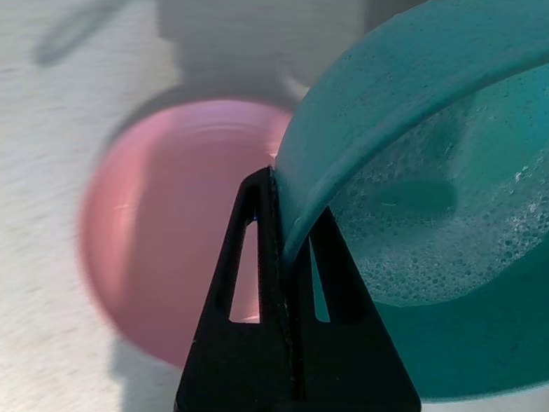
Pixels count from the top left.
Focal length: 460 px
How far is the counter at (20, 159) from me, looking through this camera? In inches, please. Leave out the unit.
Answer: 11.7
How much distance separates the camera from the plate at (173, 228)? In inches, please. Leave out the unit.
Answer: 12.6
is pixel (47, 358) further away than 6 in from cam
Answer: Yep
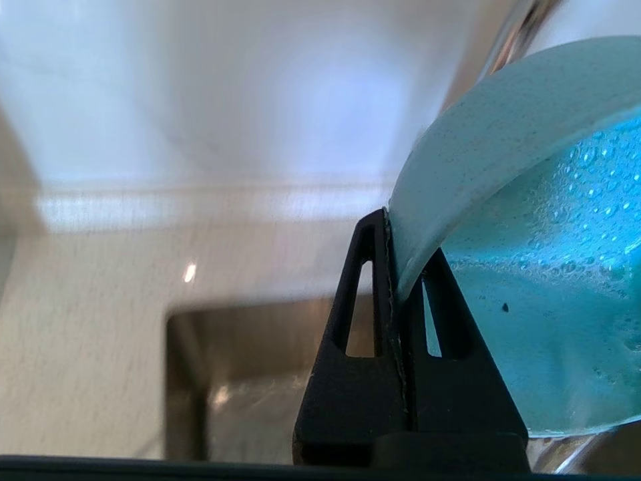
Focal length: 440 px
How far is pixel (540, 275) from me, looking through this camera? In inches, please. Leave out the unit.
Answer: 5.8
How much distance separates the camera from the bowl at (599, 253)? In inches, please. Leave out the unit.
Answer: 5.6
is pixel (47, 165) further away than 8.6 in from cam
Answer: Yep
